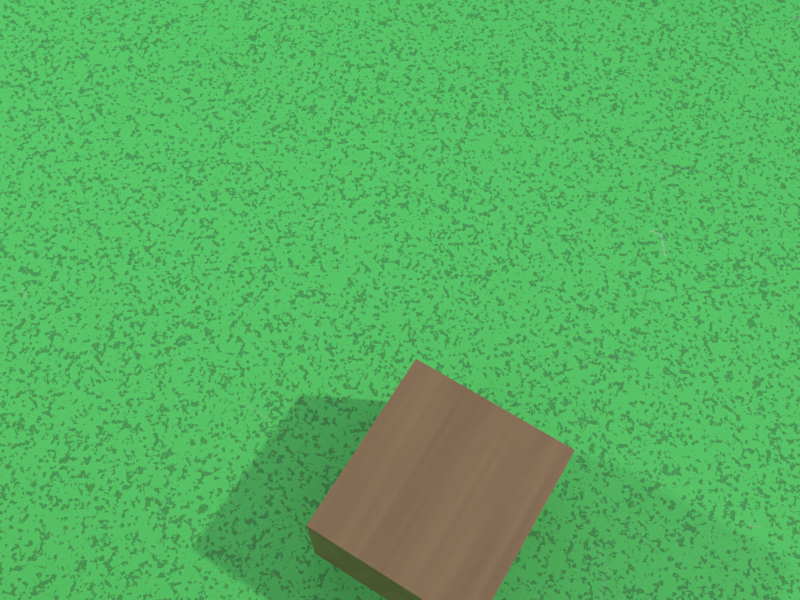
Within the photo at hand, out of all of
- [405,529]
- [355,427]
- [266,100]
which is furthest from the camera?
[266,100]

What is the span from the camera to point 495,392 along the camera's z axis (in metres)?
0.231

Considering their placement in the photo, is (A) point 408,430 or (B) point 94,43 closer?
(A) point 408,430

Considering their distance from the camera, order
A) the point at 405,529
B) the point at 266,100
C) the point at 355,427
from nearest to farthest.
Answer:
the point at 405,529
the point at 355,427
the point at 266,100

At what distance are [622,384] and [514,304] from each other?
33mm

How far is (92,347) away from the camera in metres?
0.233

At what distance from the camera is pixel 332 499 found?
0.190m

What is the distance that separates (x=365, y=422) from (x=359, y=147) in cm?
7.8

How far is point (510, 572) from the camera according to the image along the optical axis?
0.697 feet

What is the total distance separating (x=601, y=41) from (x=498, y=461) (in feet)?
0.466

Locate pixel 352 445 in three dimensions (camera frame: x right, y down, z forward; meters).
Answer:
(-0.011, 0.034, 0.224)

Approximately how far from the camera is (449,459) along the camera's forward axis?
7.64 inches

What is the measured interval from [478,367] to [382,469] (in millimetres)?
50

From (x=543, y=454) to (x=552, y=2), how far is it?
0.150 m

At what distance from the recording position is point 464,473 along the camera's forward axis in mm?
193

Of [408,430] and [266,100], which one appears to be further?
[266,100]

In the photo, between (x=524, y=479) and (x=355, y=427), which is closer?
(x=524, y=479)

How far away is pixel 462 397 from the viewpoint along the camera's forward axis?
0.200m

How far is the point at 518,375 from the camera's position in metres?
0.233

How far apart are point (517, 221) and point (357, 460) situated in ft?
0.288

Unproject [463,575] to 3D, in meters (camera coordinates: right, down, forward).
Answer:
(0.012, 0.053, 0.184)

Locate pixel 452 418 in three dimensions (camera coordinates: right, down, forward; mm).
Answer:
(11, 24, 198)

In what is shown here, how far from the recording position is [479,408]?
0.199 metres
